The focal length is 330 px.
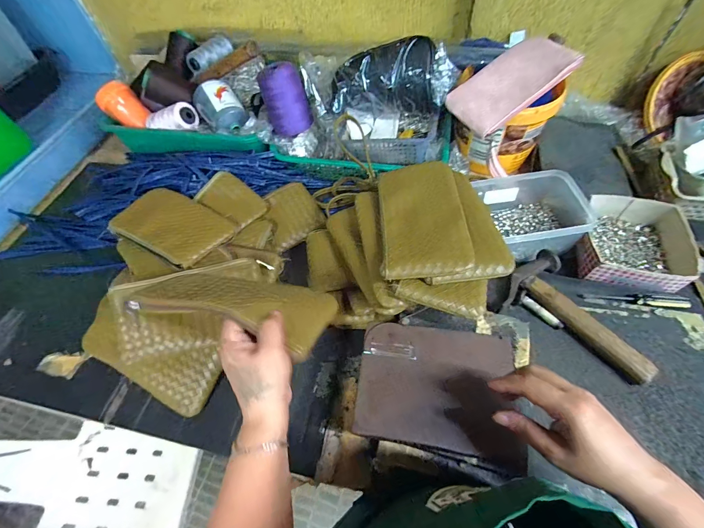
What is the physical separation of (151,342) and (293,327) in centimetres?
23.6

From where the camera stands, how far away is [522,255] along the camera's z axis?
1.758 ft

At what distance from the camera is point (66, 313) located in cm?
59.2

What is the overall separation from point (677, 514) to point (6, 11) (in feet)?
4.898

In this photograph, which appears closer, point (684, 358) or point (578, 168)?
point (684, 358)

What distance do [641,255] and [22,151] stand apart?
1256 millimetres

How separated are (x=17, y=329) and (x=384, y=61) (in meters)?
0.755

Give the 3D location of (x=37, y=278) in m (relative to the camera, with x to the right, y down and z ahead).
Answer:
(-0.575, 0.027, 0.603)

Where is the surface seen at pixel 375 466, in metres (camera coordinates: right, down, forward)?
(0.028, 0.248, 0.403)

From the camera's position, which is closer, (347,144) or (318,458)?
(318,458)

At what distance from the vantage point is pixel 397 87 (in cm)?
56.6

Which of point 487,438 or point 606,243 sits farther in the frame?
point 606,243

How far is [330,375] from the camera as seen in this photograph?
47.5 centimetres

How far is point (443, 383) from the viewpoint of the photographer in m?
0.384

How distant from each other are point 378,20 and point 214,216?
54.6 cm

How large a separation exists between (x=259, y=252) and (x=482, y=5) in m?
0.606

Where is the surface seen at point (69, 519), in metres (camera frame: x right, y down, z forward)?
(-0.642, 0.581, 0.751)

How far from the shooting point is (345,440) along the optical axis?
1.403 ft

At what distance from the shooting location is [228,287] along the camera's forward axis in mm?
379

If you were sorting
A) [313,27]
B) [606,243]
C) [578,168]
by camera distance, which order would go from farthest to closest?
[313,27], [578,168], [606,243]

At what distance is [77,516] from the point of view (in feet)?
2.483

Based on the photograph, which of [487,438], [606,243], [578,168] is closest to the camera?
[487,438]

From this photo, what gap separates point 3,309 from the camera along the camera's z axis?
1.867 feet
